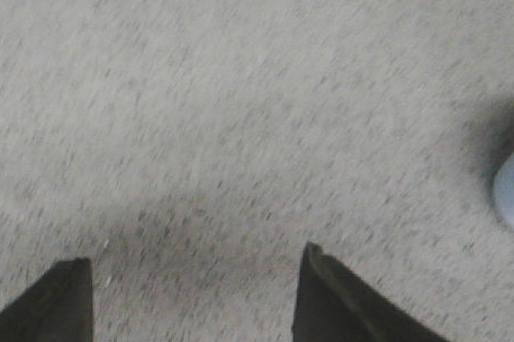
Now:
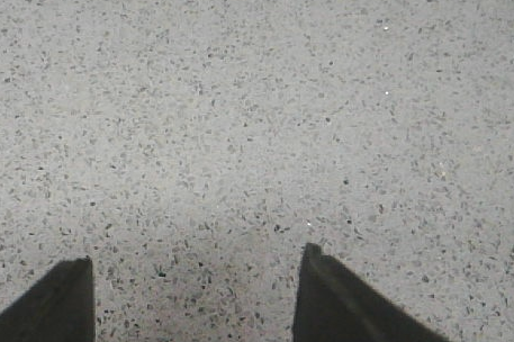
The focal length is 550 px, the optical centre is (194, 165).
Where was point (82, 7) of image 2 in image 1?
hidden
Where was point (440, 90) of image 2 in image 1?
out of view
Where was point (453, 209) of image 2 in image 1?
out of view
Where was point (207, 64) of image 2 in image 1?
out of view
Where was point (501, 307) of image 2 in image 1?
out of view
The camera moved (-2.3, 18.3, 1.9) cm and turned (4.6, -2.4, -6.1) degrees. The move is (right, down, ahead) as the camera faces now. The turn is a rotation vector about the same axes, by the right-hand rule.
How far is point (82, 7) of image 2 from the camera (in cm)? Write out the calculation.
In image 1: hidden, so can't triangulate
Depth by eye: about 29.5 cm
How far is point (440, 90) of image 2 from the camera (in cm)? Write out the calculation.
In image 1: out of view, so can't triangulate
Depth by eye: about 28.2 cm
